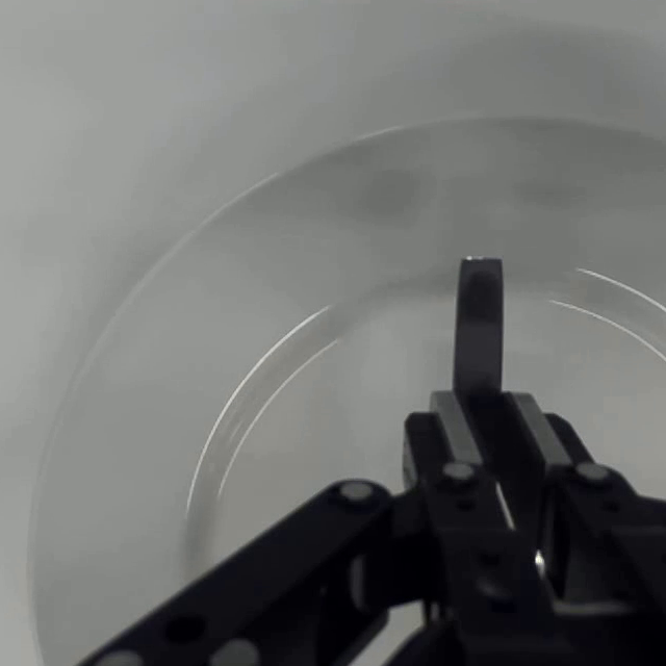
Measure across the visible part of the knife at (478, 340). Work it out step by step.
Physical span: about 3.4 cm
Endpoints: (476, 396), (482, 257)
Span in pixels = sqrt((482 - 476)^2 + (396 - 257)^2) = 139 px
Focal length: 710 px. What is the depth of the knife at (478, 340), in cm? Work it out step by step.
Depth = focal length * physical span / span in pixels = 710 * 3.4 / 139 = 17.4 cm
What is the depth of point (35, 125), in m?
0.200
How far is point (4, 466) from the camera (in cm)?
21.4
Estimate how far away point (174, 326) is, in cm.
19.0
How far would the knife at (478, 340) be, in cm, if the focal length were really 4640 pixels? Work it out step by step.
Depth = focal length * physical span / span in pixels = 4640 * 3.4 / 139 = 113.5 cm
